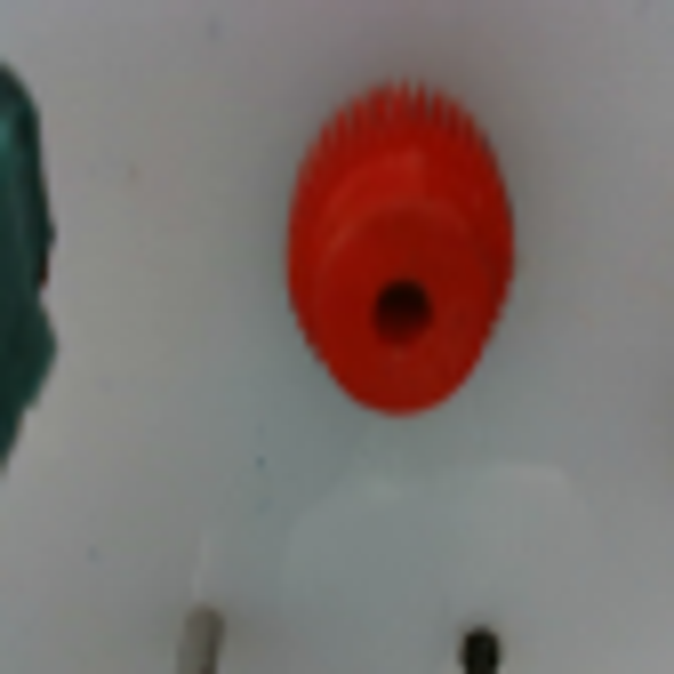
I'm trying to tell which is farther from the camera, point (565, 156) or point (204, 597).
point (204, 597)

Where along the depth axis is point (421, 581), counting from the camera?
33.2 cm

Let me check the distance from point (421, 581) to point (204, 597).
13.2 cm

Find the depth of point (148, 549).
33.8 cm

What depth does the camera see point (92, 148) at?
26.6 cm

quick q: point (341, 605) under 20 cm from the cam? Write 1 for yes and 0 for no.
0

